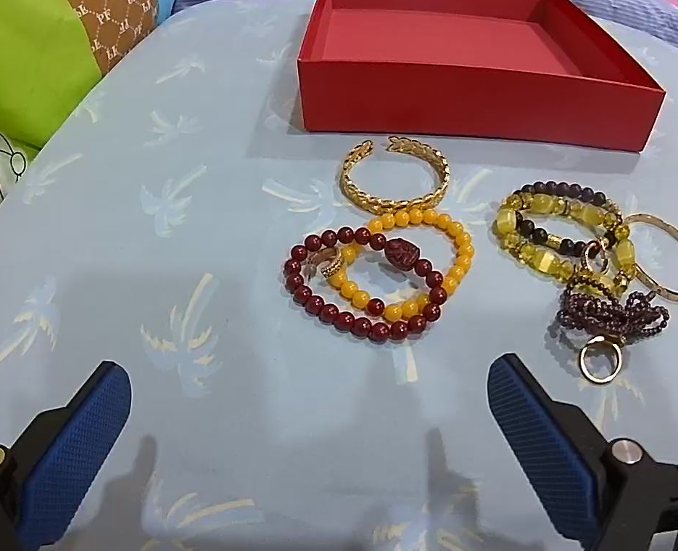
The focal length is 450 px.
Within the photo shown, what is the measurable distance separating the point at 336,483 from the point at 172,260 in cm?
12.9

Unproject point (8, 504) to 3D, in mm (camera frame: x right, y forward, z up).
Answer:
(-57, 55, -43)

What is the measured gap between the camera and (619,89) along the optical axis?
223 millimetres

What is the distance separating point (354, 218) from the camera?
22.4 centimetres

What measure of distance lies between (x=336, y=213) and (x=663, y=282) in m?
0.183

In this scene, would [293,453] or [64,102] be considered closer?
[293,453]

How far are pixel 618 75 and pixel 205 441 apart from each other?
35.9cm

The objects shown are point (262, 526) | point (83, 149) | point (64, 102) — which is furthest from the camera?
point (64, 102)

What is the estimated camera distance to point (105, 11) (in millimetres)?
330

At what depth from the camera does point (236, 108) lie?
0.290m

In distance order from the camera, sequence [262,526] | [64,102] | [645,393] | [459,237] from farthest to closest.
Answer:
[64,102] > [459,237] > [645,393] > [262,526]

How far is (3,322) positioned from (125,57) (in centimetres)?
30.5

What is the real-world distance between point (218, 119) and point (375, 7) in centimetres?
24.3

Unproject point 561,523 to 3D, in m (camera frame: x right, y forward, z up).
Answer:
(0.046, 0.073, -0.052)

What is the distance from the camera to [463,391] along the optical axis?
0.167m

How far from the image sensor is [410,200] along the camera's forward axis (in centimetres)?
23.1

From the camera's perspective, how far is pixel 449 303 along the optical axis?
7.56 inches

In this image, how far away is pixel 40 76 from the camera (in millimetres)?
281

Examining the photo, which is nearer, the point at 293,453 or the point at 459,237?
the point at 293,453

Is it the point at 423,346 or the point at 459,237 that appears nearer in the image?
the point at 423,346

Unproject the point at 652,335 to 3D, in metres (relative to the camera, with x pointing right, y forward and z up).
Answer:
(0.152, 0.175, -0.032)

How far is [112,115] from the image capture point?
293mm

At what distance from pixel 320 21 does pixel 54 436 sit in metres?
0.343
